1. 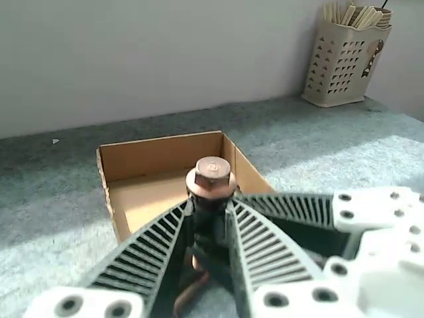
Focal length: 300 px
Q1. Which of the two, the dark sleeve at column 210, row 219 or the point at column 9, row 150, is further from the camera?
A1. point at column 9, row 150

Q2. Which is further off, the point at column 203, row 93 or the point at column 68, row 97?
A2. point at column 203, row 93

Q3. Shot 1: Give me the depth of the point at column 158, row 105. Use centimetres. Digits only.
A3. 51.6

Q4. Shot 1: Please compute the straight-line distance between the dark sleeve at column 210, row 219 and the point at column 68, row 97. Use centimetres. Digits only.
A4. 38.9

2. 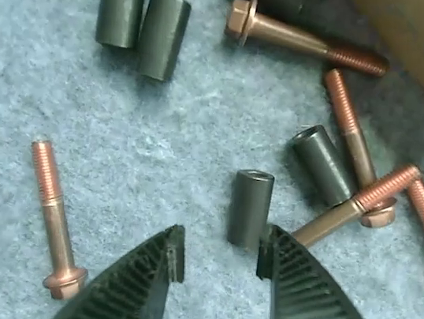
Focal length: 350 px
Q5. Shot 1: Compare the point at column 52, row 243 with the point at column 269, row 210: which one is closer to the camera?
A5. point at column 269, row 210

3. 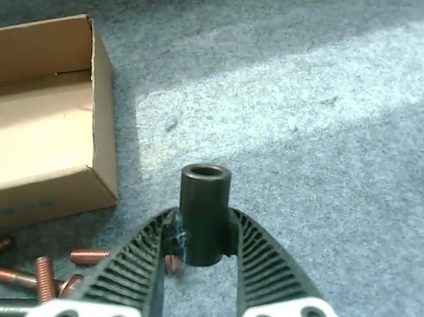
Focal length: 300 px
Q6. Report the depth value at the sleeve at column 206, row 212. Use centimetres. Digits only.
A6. 11.1

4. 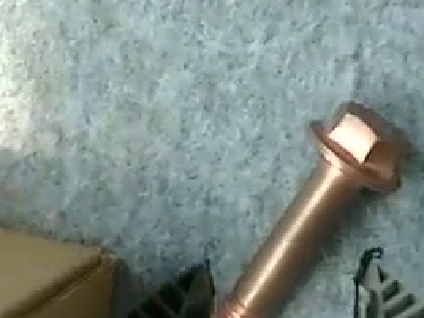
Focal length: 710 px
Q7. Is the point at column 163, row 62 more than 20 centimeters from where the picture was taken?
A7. no

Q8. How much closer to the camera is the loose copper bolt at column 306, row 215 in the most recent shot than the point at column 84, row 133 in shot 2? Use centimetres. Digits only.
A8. 3.5

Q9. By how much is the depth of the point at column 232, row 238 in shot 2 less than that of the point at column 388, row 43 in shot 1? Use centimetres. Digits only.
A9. 54.2

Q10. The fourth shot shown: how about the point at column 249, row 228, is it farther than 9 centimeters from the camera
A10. yes

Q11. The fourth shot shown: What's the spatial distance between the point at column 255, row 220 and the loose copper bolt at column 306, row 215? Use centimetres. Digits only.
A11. 1.7

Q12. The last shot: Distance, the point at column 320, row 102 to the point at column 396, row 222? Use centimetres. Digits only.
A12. 2.9

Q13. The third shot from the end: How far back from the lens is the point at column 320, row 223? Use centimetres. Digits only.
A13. 16.2

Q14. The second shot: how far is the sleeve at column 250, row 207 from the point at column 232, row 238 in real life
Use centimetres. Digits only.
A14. 1.8

